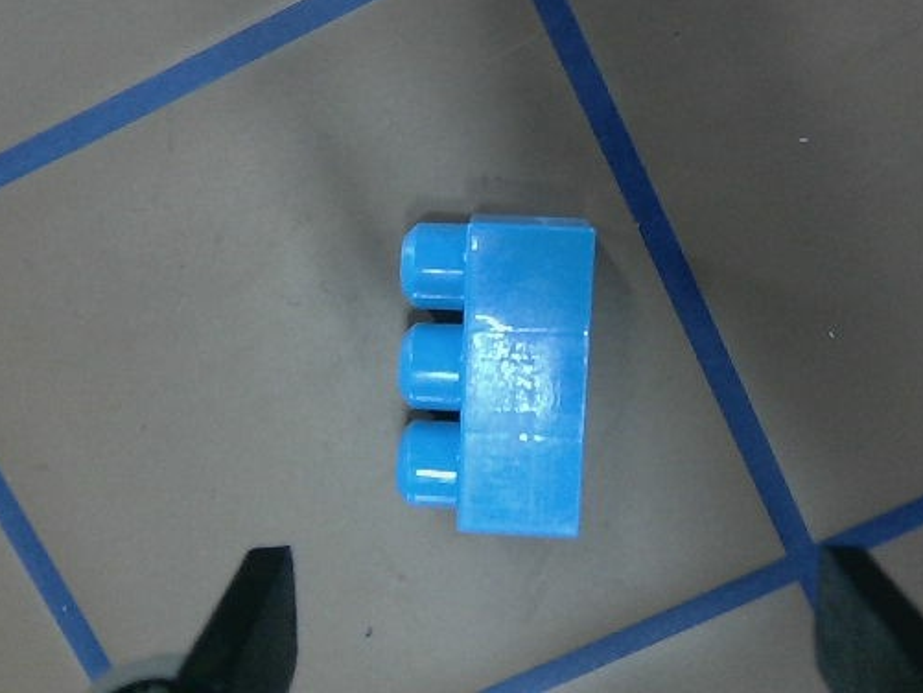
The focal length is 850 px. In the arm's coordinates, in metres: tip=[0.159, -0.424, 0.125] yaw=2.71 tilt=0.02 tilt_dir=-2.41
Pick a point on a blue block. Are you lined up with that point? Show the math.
Blue block: pixel (509, 369)
Where the gripper would land: (537, 416)
Gap right in the image ≈ -0.008 m
Gap up in the image ≈ 0.015 m
Image right, in the arm's axes = (cos(yaw), sin(yaw)) = (cos(2.71), sin(2.71)) = (-0.908, 0.418)
Image up, in the arm's axes = (-sin(yaw), cos(yaw)) = (-0.418, -0.908)
Move = gap right * image right + gap up * image up = -0.008 * (-0.908, 0.418) + 0.015 * (-0.418, -0.908) = (0.001, -0.017) m
New position = tip + move = (0.159, -0.424) + (0.001, -0.017) = (0.160, -0.441) m
Length of the move = sqrt(0.001^2 + (-0.017)^2) = 0.017 m
Lined up (within 0.02 m)? 0.017 < 0.02, so yes
